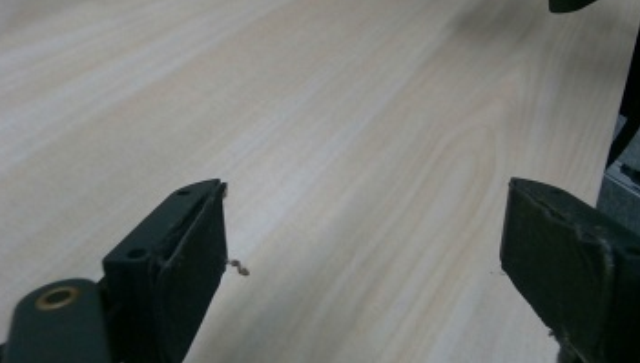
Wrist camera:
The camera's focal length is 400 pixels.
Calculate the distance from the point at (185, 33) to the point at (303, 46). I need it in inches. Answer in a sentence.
Going straight from the point at (185, 33) to the point at (303, 46) covers 2 in.

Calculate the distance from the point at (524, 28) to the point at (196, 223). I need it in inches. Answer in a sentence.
Going straight from the point at (524, 28) to the point at (196, 223) covers 11 in.

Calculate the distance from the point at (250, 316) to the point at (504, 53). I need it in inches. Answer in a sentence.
Going straight from the point at (250, 316) to the point at (504, 53) covers 8 in.

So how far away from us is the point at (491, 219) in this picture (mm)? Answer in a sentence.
Relative to the camera, the point at (491, 219) sits at a depth of 166 mm.

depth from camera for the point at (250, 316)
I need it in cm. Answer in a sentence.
The range from the camera to the point at (250, 316) is 12 cm.

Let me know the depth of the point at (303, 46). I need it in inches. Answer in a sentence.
The estimated depth of the point at (303, 46) from the camera is 8 in.

